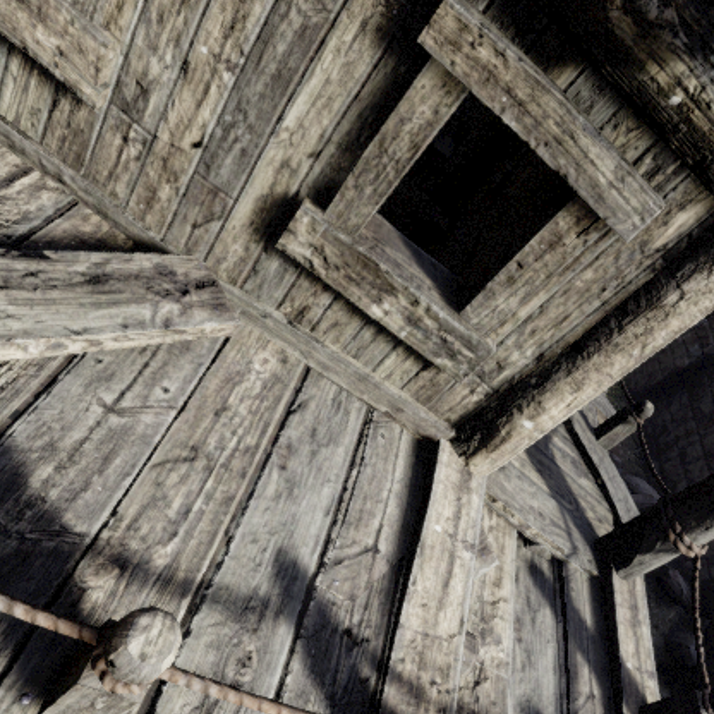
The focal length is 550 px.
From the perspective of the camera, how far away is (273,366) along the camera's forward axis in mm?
3416

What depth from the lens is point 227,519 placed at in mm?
2684

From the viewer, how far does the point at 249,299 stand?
3.37 m

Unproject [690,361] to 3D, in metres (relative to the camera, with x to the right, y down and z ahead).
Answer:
(7.73, 0.13, 12.21)

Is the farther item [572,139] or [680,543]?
[680,543]

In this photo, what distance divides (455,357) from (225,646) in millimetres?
1960

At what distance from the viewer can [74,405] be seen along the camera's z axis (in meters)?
2.52

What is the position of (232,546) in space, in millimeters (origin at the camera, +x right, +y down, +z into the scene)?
(-592, 923, 2622)

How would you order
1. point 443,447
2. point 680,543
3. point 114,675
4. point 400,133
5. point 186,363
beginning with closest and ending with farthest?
point 114,675 < point 400,133 < point 186,363 < point 443,447 < point 680,543

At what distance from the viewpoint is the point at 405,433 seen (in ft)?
12.5

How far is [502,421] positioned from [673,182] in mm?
1667

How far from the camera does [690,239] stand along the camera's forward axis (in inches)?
107

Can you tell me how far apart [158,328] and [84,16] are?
4.57ft

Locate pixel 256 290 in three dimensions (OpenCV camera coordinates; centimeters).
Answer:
(-59, -38, 337)

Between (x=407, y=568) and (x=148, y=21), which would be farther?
(x=407, y=568)

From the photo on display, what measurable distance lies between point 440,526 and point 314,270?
1.75 metres

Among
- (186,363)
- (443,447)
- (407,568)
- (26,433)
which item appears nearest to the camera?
(26,433)

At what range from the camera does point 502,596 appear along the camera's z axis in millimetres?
3793

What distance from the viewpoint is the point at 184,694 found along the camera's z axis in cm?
216

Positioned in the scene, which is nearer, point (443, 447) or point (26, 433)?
point (26, 433)

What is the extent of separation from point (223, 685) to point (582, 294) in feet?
8.31

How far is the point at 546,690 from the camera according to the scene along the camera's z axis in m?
3.55

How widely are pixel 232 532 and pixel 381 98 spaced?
85.4 inches
